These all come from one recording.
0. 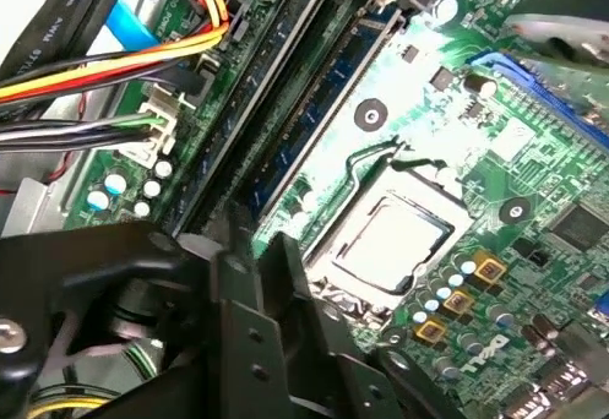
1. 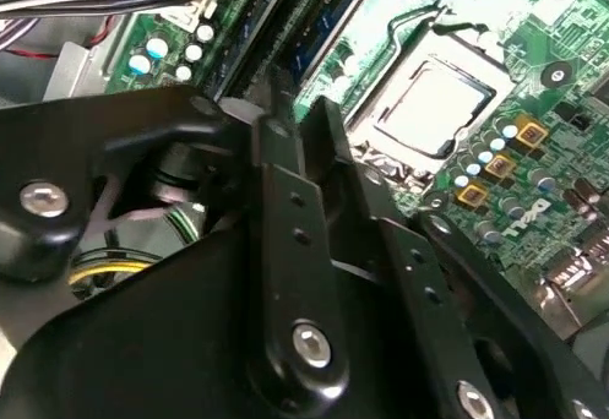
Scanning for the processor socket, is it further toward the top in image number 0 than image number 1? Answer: no
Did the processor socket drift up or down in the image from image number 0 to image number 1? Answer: up
